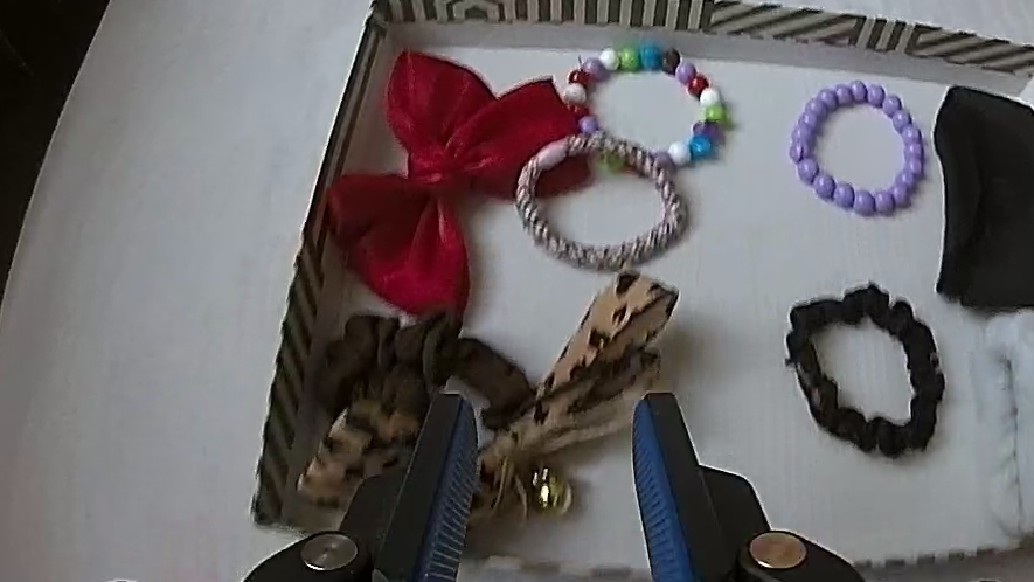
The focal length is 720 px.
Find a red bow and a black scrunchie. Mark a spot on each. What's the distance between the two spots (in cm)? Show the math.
Red bow: at (462, 134), depth: about 27.5 cm
Black scrunchie: at (871, 435), depth: about 22.6 cm
Gap in the image plane: about 18.2 cm
Depth gap = 27.5 - 22.6 = 4.9 cm
Straight-line distance = sqrt(gap in the image plane^2 + depth gap^2) = sqrt(18.2^2 + 4.9^2) = 18.8 cm
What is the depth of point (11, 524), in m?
0.210
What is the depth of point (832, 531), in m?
0.220
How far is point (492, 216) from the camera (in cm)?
28.1
